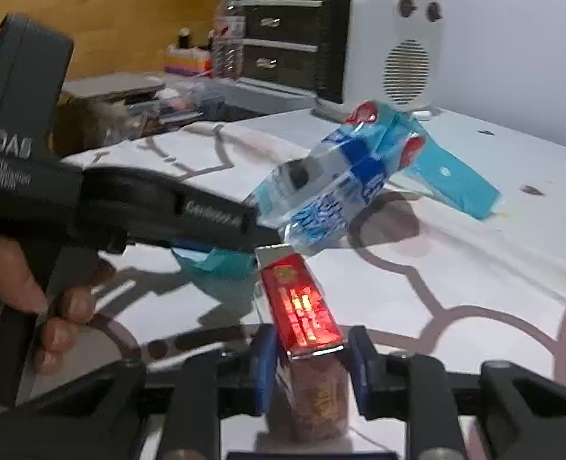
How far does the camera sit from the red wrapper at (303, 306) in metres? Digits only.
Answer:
0.161
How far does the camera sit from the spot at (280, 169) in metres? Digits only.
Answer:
0.319
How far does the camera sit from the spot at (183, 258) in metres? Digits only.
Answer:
0.300
